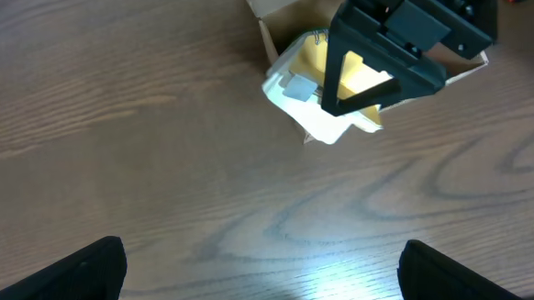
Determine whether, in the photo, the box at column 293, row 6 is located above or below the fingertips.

above

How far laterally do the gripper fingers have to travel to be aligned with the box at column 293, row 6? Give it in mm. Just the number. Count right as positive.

36

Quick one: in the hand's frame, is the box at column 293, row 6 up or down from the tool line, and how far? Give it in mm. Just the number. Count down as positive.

-69

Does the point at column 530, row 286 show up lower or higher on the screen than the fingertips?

lower

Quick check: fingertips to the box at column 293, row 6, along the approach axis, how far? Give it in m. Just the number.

0.287

